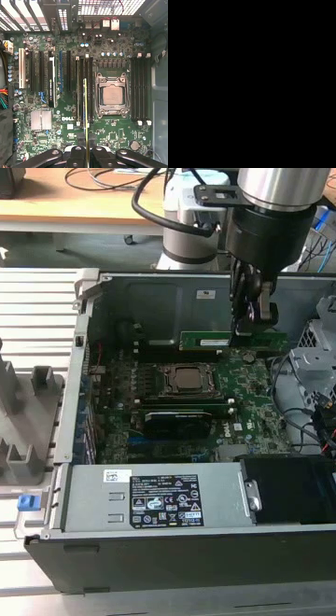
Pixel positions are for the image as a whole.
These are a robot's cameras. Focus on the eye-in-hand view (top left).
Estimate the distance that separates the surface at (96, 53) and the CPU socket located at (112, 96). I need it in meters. The distance is about 0.103 meters.
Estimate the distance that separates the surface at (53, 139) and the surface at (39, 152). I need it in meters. The distance is about 0.043 meters.
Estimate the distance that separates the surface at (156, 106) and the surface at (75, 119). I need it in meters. The distance is about 0.180 meters.
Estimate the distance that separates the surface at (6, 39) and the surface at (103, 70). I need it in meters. The distance is about 0.227 meters.
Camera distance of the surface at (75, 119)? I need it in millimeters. I'd say 311 millimeters.
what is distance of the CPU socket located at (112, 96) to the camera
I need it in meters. 0.310 meters, roughly.
